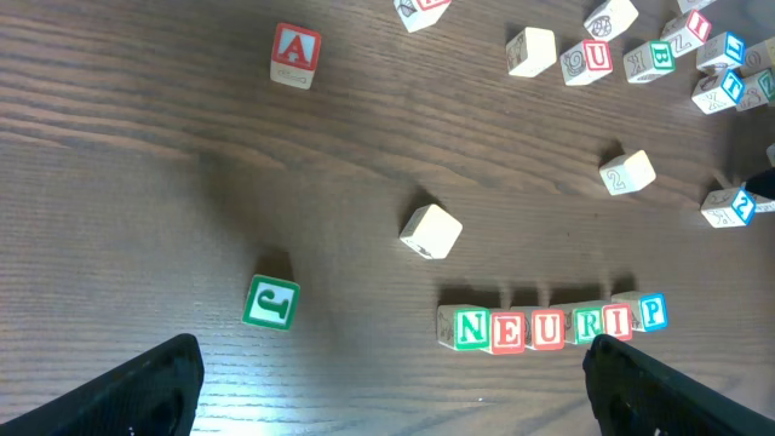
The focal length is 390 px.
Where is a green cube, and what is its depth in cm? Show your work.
Location: (273, 297)
Edge pixels: (266, 326), (277, 279)
Size in pixels = sqrt((277 - 266)^2 + (326 - 279)^2) = 48 px
Actual size ≈ 3.0 cm
Distance = focal length * actual size / size in pixels = 390 * 3.0 / 48 = 24.4 cm
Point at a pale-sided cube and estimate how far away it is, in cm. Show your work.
Location: (530, 49)
Edge pixels: (506, 52), (555, 52)
Size in pixels = 555 - 506 = 49 px
Actual size ≈ 4.2 cm
Distance = focal length * actual size / size in pixels = 390 * 4.2 / 49 = 33.4 cm
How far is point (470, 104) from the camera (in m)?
0.34
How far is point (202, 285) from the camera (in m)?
0.26
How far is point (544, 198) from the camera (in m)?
0.36
